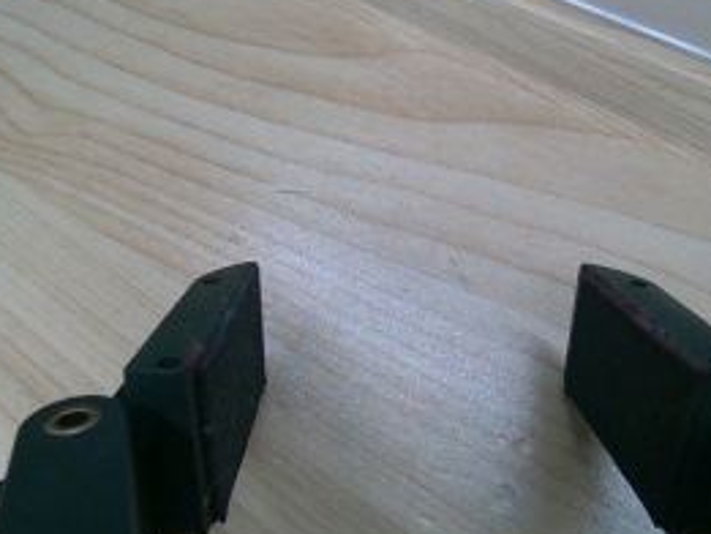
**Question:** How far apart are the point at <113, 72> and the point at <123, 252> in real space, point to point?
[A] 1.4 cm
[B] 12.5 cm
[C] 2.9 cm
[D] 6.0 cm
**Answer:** [D] 6.0 cm

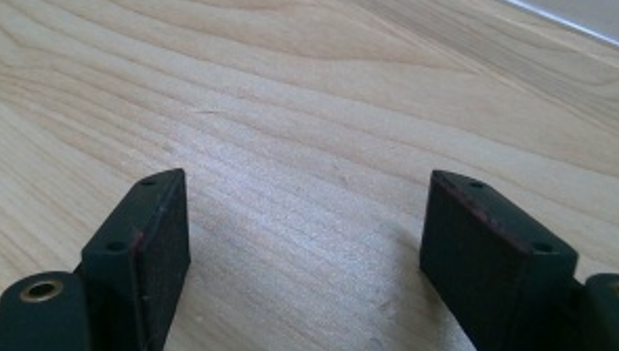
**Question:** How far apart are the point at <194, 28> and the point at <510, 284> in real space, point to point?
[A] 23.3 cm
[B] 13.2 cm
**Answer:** [B] 13.2 cm

